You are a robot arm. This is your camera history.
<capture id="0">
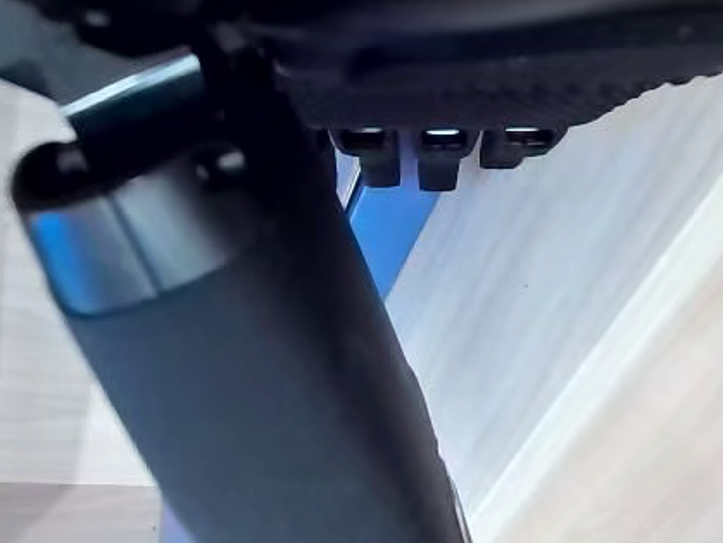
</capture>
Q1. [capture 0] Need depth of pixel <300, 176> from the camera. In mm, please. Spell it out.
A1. Sixty-one millimetres

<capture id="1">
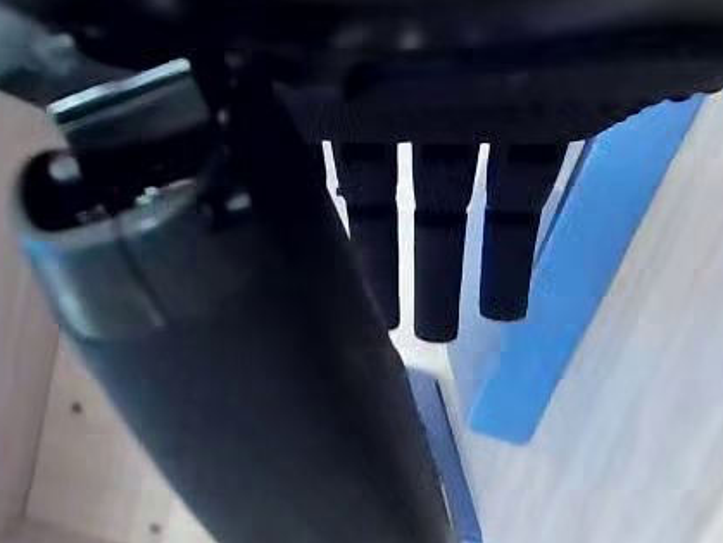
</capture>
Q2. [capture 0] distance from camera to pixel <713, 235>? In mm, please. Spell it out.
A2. One hundred eight millimetres

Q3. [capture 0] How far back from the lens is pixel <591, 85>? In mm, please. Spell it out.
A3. Sixty-two millimetres

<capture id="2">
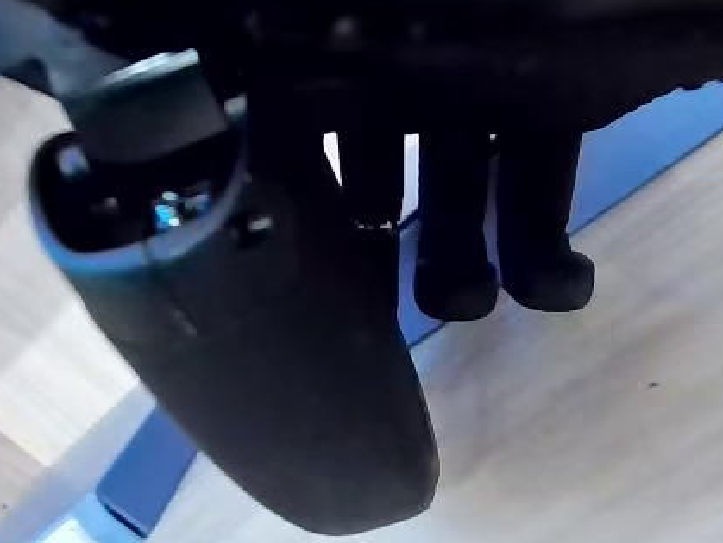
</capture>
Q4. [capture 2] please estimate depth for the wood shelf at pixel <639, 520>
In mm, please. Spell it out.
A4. Eighty-seven millimetres

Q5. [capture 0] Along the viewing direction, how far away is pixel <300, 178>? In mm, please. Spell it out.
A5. Sixty-one millimetres

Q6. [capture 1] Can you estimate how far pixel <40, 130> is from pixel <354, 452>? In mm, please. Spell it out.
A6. Four hundred fifty-two millimetres

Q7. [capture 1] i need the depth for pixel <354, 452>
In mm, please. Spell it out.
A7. Sixty-eight millimetres

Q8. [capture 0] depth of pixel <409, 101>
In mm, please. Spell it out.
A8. Sixty-six millimetres

